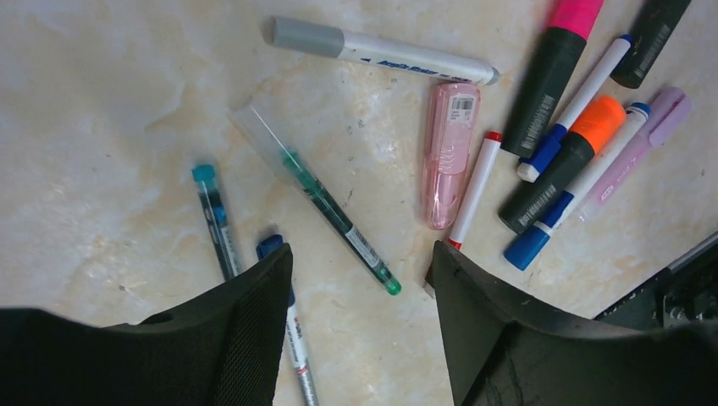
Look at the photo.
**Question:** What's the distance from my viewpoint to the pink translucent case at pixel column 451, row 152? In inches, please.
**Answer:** 8.0 inches

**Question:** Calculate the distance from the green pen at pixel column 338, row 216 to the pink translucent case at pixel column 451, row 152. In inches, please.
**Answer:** 2.8 inches

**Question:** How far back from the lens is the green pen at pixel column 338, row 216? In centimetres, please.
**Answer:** 19.5 centimetres

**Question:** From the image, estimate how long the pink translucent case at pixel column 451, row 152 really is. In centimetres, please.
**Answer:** 8.4 centimetres

